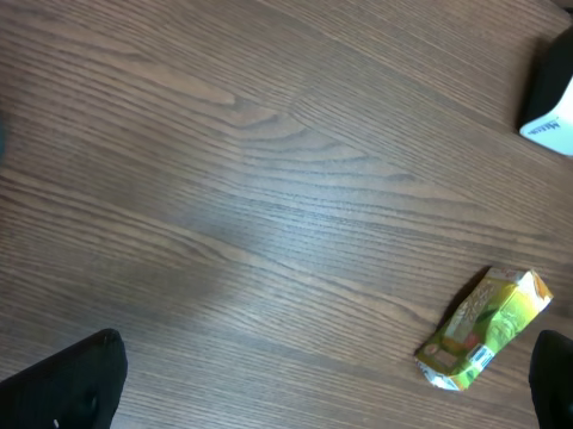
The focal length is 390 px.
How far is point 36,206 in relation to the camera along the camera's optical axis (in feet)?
1.02

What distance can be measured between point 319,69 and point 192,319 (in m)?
0.25

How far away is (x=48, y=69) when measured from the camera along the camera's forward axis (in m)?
0.32

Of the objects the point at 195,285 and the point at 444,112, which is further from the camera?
the point at 444,112

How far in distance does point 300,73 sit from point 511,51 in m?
0.25

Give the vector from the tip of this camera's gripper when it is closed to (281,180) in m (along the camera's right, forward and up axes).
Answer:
(-0.012, 0.255, 0.064)

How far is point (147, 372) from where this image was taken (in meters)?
0.33

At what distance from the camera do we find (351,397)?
35.9cm

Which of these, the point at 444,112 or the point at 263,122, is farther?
the point at 444,112

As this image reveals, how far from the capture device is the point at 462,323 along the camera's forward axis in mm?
356

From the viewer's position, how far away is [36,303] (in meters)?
0.31

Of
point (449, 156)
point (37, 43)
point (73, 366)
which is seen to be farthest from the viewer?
point (449, 156)

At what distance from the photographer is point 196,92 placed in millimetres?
337

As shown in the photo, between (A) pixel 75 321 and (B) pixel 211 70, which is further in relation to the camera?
(B) pixel 211 70

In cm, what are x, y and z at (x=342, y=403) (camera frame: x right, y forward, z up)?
(5.2, 35.7, -17.7)

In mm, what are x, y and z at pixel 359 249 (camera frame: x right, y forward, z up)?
(70, 363, -33)

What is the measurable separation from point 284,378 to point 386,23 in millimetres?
352

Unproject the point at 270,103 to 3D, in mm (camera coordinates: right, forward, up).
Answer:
(-13, 349, 99)

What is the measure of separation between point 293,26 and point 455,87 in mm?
178

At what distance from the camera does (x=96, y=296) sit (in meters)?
0.32

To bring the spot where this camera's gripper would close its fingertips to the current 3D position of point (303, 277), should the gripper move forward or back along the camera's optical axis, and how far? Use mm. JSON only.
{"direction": "forward", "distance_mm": 257}

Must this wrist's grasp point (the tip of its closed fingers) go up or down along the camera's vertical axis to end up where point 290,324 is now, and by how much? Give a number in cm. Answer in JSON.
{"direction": "down", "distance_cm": 6.5}

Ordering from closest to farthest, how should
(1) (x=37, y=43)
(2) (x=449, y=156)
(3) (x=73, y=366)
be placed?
(3) (x=73, y=366) < (1) (x=37, y=43) < (2) (x=449, y=156)

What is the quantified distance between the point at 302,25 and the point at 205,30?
87 millimetres

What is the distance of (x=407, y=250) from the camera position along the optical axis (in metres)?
0.37

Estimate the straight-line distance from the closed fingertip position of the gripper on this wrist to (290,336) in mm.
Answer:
265

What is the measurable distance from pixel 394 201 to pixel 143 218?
226mm
